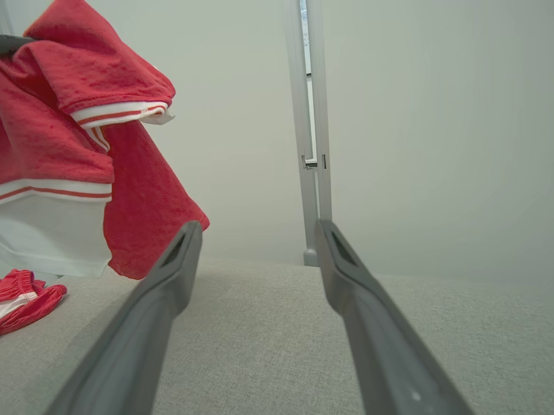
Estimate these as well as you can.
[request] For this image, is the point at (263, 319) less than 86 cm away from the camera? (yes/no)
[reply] yes
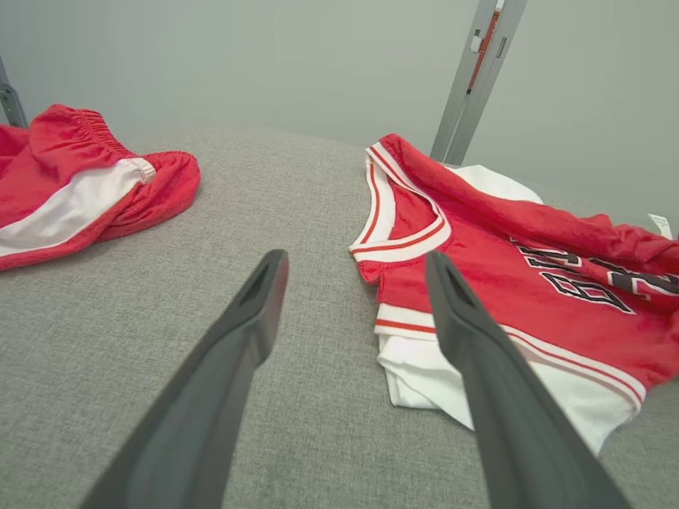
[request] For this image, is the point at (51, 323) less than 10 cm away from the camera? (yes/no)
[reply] no
